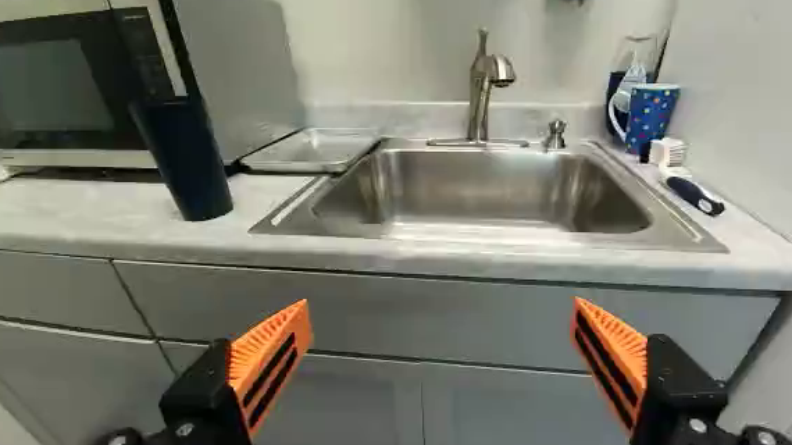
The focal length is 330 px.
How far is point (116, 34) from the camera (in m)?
0.47
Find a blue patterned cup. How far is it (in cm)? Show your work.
Location: (652, 106)
Opposite edges: (649, 141), (657, 83)
Apparent size = sqrt((657 - 649)**2 + (141 - 83)**2) = 59 px
Physical size ~ 11.0 cm
Depth = focal length * physical size / apparent size = 330 * 11.0 / 59 = 61.5 cm
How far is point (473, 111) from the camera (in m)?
0.75
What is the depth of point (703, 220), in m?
0.44
